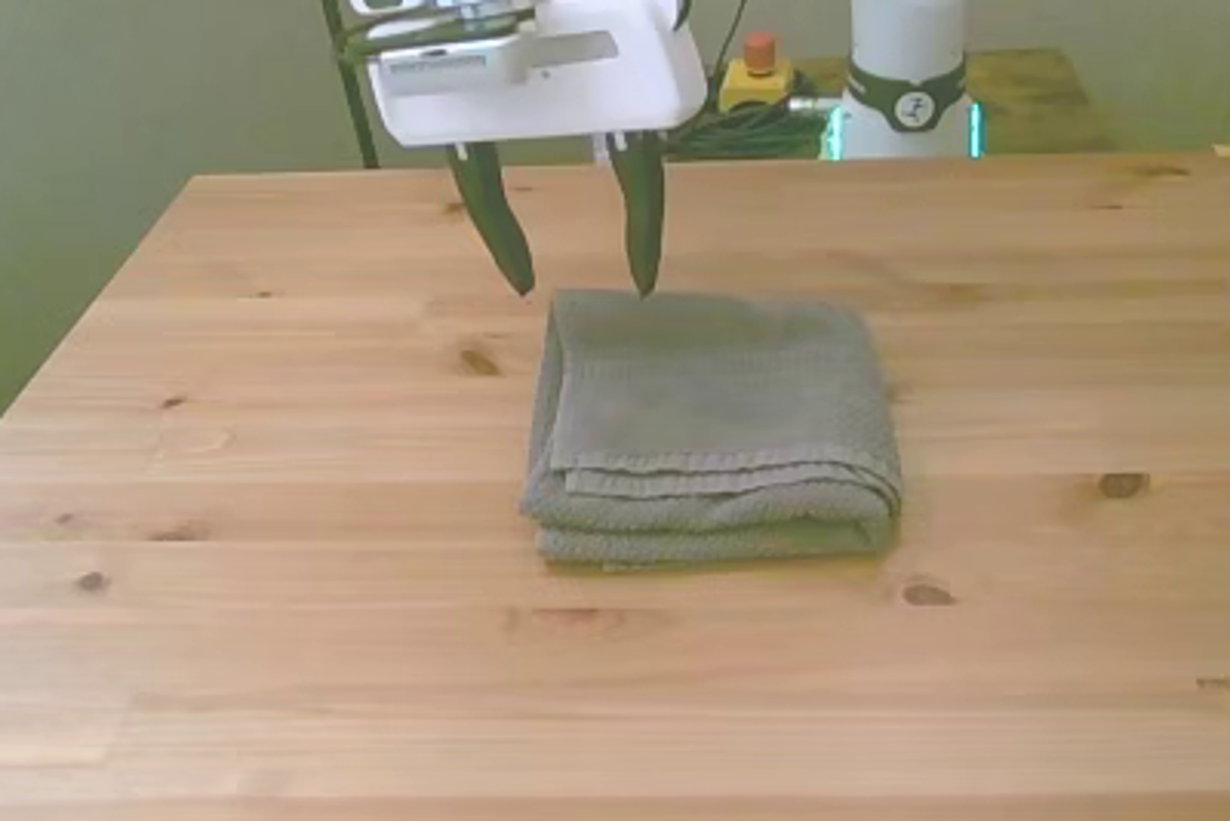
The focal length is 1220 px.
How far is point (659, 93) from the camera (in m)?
0.617
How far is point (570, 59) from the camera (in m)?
0.633
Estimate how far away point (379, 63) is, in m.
0.685
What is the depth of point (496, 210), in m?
0.710
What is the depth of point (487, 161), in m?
0.702
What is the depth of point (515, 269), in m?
0.725
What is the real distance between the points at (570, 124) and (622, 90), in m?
0.041
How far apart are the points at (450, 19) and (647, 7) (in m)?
0.121
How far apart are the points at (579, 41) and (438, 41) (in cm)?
9.2
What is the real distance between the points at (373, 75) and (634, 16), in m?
0.177
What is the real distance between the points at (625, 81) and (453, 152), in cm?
13.6
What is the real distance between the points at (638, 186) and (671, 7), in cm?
10.3
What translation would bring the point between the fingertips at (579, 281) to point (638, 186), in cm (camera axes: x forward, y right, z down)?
-5.2, 3.8, -5.3
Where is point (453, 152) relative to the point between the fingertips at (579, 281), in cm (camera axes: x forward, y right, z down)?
-1.3, -7.1, -7.5
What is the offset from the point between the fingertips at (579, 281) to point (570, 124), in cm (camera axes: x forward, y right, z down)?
-6.5, 0.3, -8.5
